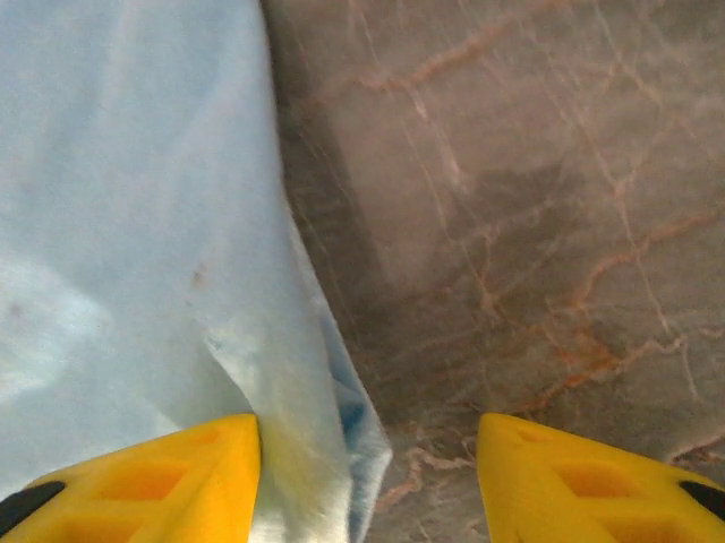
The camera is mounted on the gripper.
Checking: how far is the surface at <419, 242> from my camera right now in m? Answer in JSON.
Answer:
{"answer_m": 0.101}
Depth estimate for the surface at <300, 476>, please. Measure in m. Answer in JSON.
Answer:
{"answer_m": 0.096}
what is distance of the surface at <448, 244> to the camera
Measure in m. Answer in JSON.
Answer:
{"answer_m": 0.099}
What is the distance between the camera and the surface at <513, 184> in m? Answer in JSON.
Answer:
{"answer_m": 0.094}
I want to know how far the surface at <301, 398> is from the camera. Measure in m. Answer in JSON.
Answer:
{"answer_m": 0.092}
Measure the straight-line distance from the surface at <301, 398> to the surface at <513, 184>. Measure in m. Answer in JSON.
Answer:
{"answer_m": 0.063}
